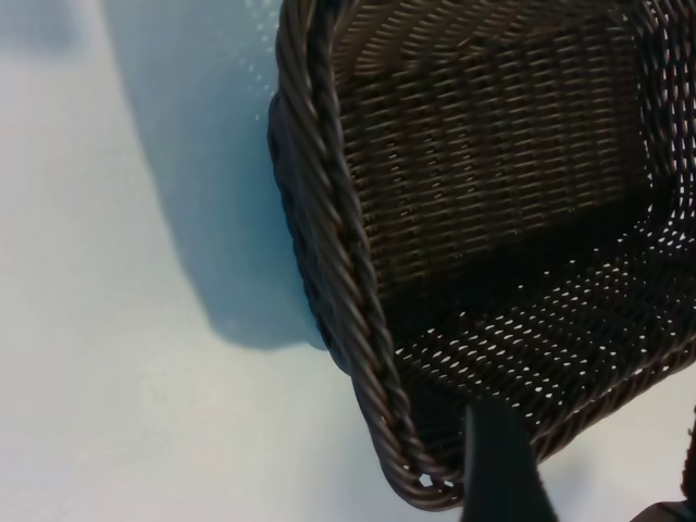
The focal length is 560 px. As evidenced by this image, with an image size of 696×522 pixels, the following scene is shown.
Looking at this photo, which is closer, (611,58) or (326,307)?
(326,307)

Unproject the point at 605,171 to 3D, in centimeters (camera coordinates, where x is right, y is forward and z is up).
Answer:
(14.4, 32.5, 4.4)

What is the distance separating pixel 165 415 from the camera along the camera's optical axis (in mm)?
247

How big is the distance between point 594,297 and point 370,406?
163mm

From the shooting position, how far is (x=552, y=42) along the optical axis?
0.962ft

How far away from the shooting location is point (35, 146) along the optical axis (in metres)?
0.201

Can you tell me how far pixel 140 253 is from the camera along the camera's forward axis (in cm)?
22.8

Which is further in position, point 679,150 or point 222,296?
point 679,150

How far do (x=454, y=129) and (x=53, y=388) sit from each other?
0.208 metres

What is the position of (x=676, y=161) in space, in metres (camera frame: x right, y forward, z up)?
(0.187, 0.329, 0.050)

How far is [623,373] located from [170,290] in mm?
198

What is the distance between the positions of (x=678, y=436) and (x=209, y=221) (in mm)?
433

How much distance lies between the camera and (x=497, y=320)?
0.292 metres

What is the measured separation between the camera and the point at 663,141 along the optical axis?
12.90 inches

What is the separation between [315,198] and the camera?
17.6cm

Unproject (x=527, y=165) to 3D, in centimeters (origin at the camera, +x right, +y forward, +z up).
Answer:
(9.2, 30.2, 4.3)

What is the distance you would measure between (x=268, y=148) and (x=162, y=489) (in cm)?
15.9

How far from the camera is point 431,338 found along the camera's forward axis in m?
0.286

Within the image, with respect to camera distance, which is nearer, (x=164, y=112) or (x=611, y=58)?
(x=164, y=112)

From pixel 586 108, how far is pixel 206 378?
24.4 cm

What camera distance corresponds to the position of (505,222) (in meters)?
0.302
